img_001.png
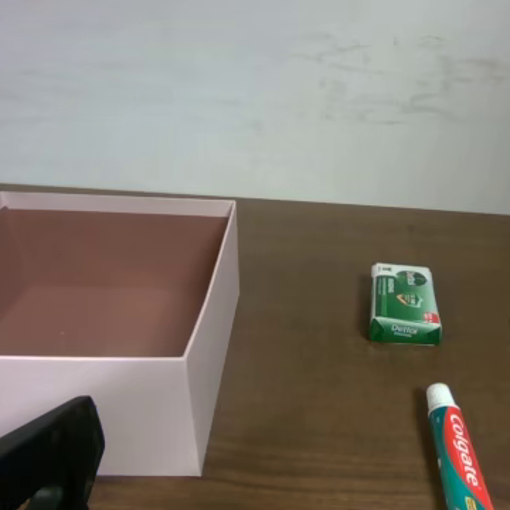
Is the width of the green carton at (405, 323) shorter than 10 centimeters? Yes.
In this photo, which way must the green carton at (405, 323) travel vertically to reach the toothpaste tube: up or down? Down.
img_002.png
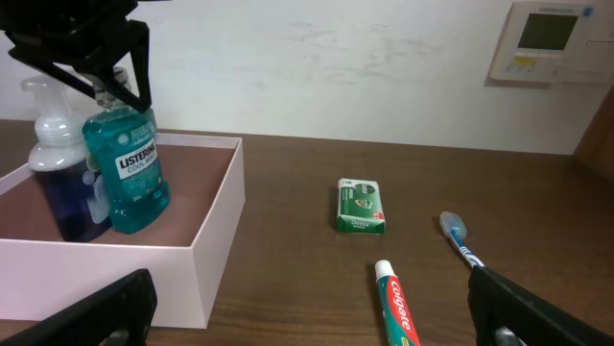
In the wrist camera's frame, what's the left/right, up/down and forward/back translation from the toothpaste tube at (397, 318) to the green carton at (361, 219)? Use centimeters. 1.1 centimeters left, 6.6 centimeters up, 10.8 centimeters forward.
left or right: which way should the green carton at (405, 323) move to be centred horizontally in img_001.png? Left.
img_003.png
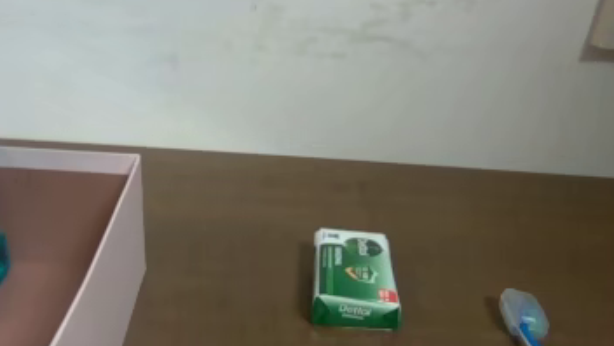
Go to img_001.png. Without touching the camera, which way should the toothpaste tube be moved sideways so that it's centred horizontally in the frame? Left.
